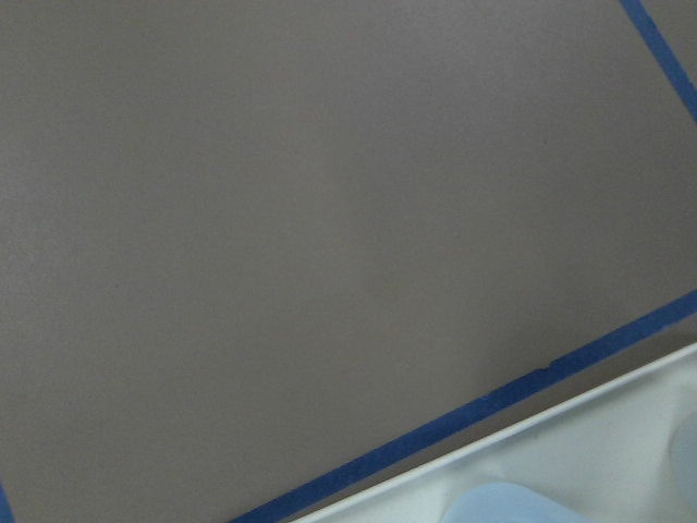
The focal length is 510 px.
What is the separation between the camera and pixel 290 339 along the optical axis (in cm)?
25.2

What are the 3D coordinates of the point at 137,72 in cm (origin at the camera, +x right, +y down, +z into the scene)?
(-11.5, -10.4, 27.5)

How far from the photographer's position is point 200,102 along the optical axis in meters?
0.271

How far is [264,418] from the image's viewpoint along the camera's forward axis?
24.7 centimetres

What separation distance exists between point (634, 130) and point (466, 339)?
0.460ft

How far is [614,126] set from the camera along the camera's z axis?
0.862 feet

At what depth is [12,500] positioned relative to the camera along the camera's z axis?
24.5cm

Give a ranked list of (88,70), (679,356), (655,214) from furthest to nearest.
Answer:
1. (88,70)
2. (655,214)
3. (679,356)

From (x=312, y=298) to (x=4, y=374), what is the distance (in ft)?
0.523

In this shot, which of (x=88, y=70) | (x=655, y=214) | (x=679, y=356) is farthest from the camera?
(x=88, y=70)

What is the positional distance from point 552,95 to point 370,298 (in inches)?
5.65

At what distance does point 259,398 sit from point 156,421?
0.052m

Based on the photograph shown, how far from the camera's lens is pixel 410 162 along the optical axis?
0.263 metres

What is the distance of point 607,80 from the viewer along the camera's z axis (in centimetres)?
26.6

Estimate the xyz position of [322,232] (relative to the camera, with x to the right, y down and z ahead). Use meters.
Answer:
(-0.013, -0.016, 0.260)

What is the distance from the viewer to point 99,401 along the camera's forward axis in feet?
0.823

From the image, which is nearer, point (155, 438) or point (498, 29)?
point (155, 438)

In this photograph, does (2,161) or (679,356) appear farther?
(2,161)

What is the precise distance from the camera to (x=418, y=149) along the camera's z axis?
264 millimetres

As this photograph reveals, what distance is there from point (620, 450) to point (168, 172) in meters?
0.262

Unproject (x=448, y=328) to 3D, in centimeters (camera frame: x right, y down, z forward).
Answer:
(4.9, 3.2, 25.0)

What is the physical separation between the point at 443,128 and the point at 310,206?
81 millimetres
